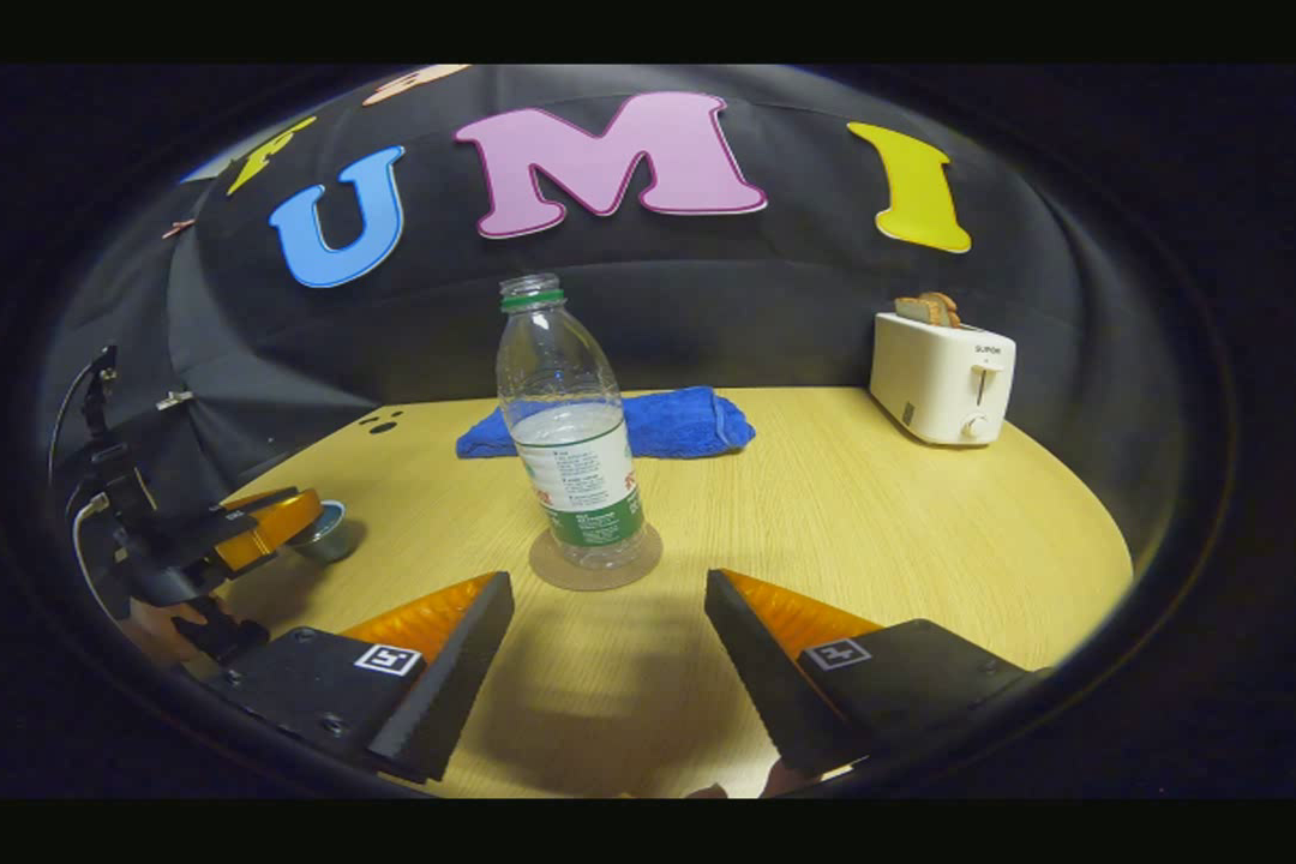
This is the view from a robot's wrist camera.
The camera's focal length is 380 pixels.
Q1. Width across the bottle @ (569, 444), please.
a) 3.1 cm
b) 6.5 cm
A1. b)

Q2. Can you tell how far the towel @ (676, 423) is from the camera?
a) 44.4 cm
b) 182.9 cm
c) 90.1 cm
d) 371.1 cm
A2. a)

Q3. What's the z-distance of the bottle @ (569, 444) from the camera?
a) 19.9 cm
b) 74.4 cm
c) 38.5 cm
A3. a)

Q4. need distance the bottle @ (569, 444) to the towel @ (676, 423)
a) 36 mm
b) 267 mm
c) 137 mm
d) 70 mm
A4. b)

